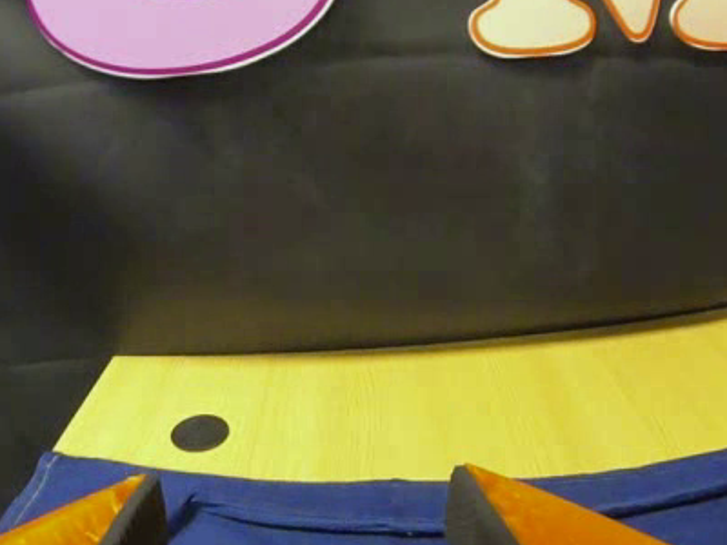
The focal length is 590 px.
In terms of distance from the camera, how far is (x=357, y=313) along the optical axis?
1.832ft

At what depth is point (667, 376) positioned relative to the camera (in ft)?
1.646

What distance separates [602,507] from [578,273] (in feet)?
0.864

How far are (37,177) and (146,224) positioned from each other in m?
0.114

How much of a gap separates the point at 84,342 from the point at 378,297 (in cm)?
31.6

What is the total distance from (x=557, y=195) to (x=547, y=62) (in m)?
0.134

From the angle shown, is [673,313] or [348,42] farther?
[673,313]

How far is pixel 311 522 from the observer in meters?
0.388

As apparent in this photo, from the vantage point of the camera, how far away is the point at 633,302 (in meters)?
0.571

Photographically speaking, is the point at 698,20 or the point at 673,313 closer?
the point at 698,20

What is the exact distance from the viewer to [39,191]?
46.2 centimetres

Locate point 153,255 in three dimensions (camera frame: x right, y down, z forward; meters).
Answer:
(-0.193, -0.017, 0.511)

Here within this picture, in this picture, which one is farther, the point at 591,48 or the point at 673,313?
the point at 673,313

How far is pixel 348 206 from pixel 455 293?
0.146 metres

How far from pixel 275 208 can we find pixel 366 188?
0.080m

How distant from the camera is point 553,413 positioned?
0.487m

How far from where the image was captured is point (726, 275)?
0.562m

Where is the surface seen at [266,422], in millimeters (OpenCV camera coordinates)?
(-86, 157, 510)

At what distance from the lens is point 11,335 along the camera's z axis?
543mm

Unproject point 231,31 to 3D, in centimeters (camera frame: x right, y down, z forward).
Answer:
(-9.6, -20.6, 39.5)

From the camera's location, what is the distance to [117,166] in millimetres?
457
